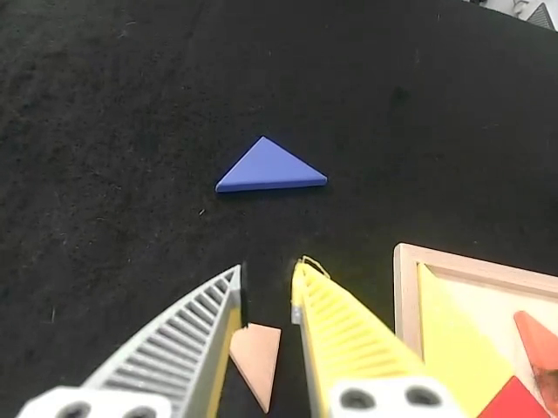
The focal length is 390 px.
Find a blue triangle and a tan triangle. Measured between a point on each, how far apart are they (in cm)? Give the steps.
Blue triangle: at (266, 167), depth ≈ 23.3 cm
Tan triangle: at (255, 344), depth ≈ 18.0 cm
Offset across the image ≈ 8.7 cm
Depth offset = 23.3 - 18.0 = 5.3 cm
Straight-line distance = √(offset across the image² + depth offset²) = √(8.7² + 5.3²) = 10.2 cm
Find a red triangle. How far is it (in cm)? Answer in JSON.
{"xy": [539, 341], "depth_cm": 21.6}
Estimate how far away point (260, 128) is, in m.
0.259
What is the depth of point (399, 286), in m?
0.218
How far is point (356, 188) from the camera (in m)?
0.249
